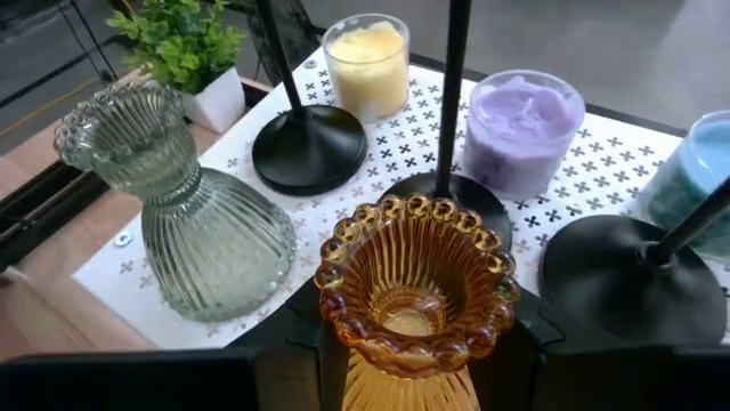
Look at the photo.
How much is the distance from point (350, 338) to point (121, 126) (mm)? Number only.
102

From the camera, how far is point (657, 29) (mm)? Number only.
1923

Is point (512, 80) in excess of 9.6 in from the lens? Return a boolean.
False

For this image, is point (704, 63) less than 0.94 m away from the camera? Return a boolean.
False

